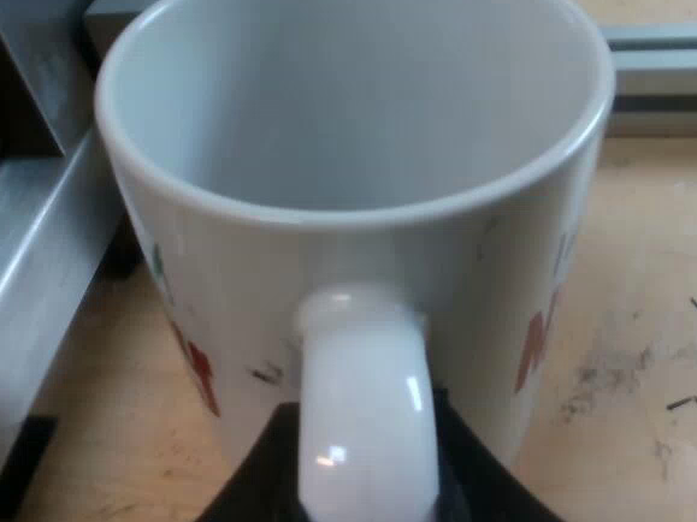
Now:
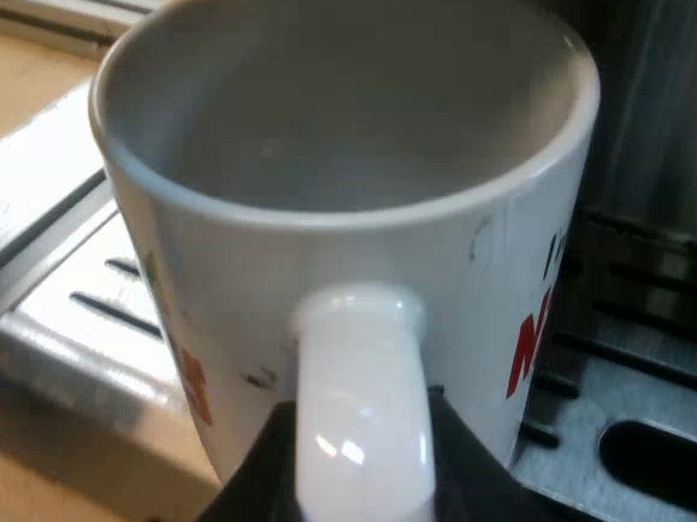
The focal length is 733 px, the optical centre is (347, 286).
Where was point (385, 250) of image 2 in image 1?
moved
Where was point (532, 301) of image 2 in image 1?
moved
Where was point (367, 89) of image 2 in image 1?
out of view
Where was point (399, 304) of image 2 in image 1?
moved
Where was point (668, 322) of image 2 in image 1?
out of view
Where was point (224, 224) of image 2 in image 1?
moved
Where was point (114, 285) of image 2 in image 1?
out of view
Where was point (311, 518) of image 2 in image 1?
moved
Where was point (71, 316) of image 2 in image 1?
out of view
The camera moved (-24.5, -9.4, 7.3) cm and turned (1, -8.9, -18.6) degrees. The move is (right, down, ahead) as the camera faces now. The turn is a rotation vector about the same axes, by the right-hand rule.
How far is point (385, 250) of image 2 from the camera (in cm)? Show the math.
Same point in image 1: it moved, so can't triangulate
Estimated depth ≈ 10.5 cm
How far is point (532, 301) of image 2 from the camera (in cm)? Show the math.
Same point in image 1: it moved, so can't triangulate
Estimated depth ≈ 13.4 cm
